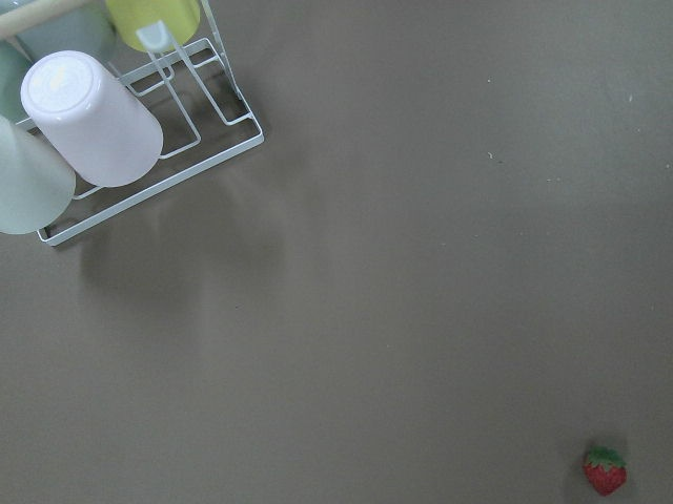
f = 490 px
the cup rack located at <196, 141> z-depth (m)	0.480
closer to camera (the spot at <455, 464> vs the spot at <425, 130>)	spot at <455, 464>
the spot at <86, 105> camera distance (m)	0.318
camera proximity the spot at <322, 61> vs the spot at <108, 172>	spot at <108, 172>
